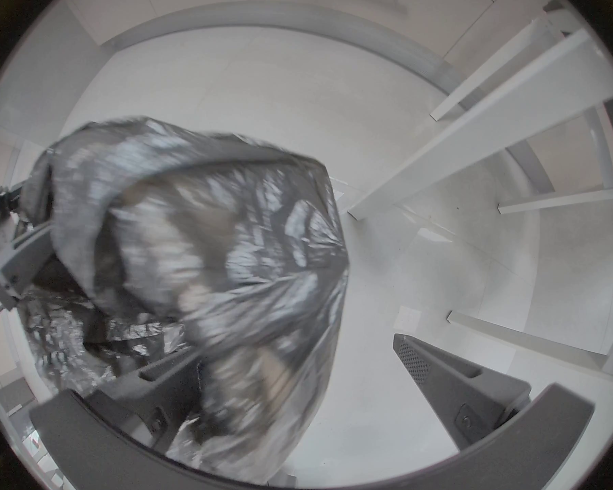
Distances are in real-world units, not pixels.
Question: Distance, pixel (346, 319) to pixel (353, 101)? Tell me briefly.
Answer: roughly 0.450 m

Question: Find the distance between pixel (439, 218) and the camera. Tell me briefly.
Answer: About 0.327 m.

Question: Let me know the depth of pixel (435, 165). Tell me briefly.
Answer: The camera is 0.112 m from pixel (435, 165).

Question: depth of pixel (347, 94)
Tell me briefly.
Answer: 0.312 m.

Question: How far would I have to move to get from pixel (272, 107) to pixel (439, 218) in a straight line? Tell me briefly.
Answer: About 0.420 m apart.

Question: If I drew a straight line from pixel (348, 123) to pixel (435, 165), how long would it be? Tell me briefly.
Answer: Somewhere around 0.271 m.

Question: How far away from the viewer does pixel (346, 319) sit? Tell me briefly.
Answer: It's roughly 0.301 m from the lens.

